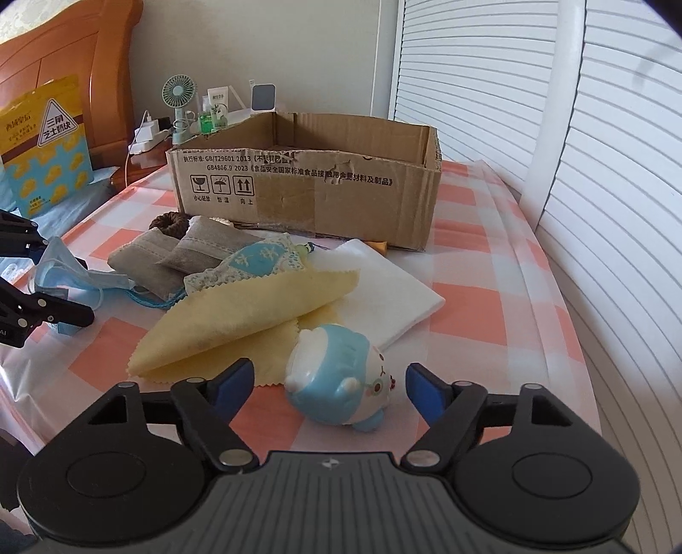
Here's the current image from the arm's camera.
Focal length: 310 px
How far back from the lens is the blue-and-white plush toy located at column 337, row 383?
126 millimetres or so.
I'd like the distance from the camera to the surface at column 282, row 442.
The surface at column 282, row 442 sits about 140 millimetres away.
How far off is the blue-and-white plush toy located at column 337, row 383 from the surface at column 282, row 442?
It's about 46 millimetres.
farther from camera: the surface at column 205, row 406 than the surface at column 448, row 268?
nope
Is the surface at column 326, row 280 less than 370 millimetres away from where the picture was taken?
yep
